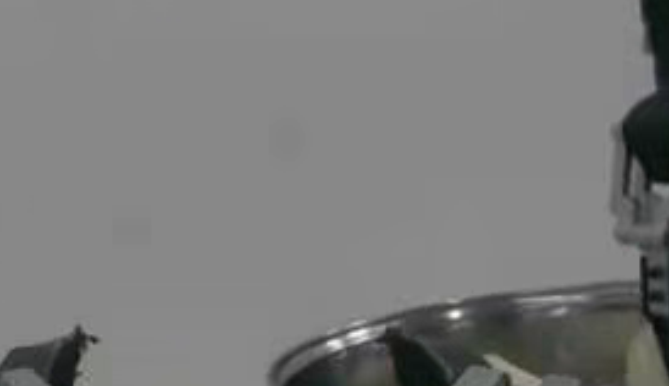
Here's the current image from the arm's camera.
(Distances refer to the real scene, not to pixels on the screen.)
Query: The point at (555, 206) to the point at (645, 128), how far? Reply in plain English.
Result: The 3D distance between the point at (555, 206) and the point at (645, 128) comes to 462 millimeters.
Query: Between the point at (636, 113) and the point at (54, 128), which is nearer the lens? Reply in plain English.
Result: Out of the point at (54, 128) and the point at (636, 113), closest to the camera is the point at (636, 113).
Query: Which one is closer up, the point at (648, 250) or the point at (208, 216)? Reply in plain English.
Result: The nearer to the camera, of the point at (648, 250) and the point at (208, 216), is the point at (648, 250).
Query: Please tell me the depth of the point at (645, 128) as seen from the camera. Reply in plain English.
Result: In camera coordinates, the point at (645, 128) has a depth of 335 millimeters.
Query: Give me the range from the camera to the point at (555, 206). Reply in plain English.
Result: The camera is separated from the point at (555, 206) by 789 millimeters.
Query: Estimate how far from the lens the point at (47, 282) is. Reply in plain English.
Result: In this image, the depth of the point at (47, 282) is roughly 677 millimeters.
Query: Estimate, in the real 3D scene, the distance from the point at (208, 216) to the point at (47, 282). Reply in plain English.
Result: The distance of the point at (208, 216) from the point at (47, 282) is about 153 millimeters.
